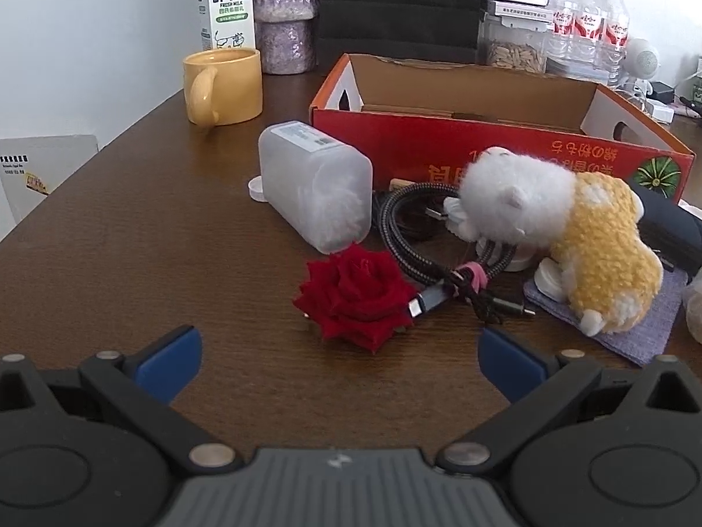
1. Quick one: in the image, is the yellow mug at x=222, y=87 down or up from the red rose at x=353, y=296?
up
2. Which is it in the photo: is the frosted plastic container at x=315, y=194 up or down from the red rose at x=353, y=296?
up
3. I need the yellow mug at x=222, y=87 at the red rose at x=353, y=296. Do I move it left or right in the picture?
right
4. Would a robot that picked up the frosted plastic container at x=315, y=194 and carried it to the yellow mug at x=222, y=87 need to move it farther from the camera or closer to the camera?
farther
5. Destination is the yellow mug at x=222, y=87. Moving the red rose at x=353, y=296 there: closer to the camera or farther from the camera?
farther
